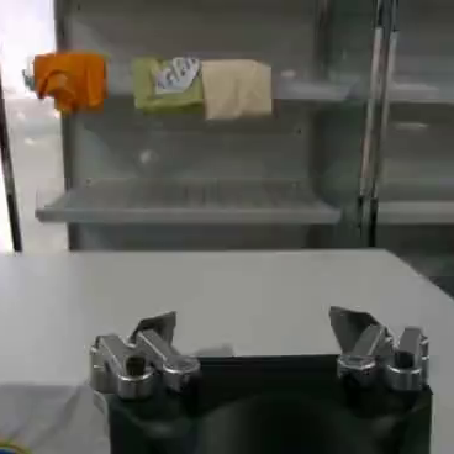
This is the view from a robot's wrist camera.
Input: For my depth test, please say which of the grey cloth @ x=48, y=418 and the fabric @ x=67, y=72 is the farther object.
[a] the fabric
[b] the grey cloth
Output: a
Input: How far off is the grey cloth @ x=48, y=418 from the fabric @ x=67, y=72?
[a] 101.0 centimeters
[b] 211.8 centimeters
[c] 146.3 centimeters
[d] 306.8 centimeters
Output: a
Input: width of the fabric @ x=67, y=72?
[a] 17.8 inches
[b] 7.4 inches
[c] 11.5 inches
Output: b
